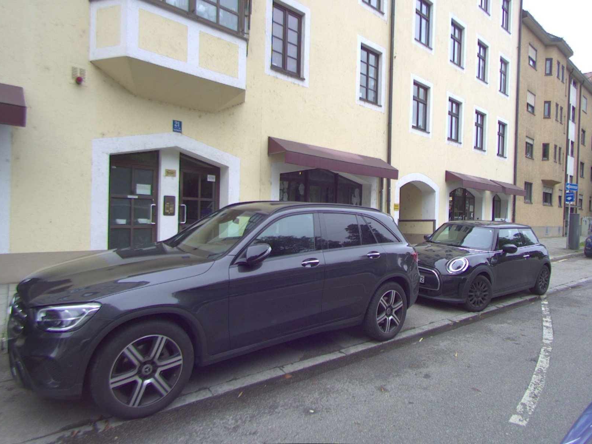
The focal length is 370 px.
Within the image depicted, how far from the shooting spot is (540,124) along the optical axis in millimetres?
23386

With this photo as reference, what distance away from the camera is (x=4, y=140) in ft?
21.0

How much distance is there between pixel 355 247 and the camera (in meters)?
4.11

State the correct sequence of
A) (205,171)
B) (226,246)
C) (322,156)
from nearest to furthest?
(226,246), (205,171), (322,156)

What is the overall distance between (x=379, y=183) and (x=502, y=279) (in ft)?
23.1

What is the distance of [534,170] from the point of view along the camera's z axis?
22.9m

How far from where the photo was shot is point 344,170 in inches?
420

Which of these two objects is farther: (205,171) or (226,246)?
(205,171)

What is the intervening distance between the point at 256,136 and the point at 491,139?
1468 cm

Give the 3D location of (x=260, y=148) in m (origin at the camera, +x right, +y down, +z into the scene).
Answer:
(-0.92, -1.87, 9.70)

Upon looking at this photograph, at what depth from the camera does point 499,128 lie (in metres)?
19.3

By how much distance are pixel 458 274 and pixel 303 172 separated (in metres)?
6.99

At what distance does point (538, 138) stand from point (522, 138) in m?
2.83

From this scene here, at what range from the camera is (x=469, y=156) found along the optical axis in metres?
17.2

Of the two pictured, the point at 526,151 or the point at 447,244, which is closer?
the point at 447,244

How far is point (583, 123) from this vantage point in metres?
30.2

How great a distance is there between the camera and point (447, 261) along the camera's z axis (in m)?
5.96

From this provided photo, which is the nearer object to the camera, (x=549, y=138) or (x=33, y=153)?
(x=33, y=153)

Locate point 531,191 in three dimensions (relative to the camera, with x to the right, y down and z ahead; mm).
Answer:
(15321, -1926, 23261)

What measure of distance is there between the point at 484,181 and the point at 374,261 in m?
14.7

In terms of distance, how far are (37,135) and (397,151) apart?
1085cm

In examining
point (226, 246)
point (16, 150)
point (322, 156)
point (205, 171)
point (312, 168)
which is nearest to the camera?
point (226, 246)

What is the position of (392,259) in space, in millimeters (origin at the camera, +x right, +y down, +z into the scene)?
(1187, 451, 4486)
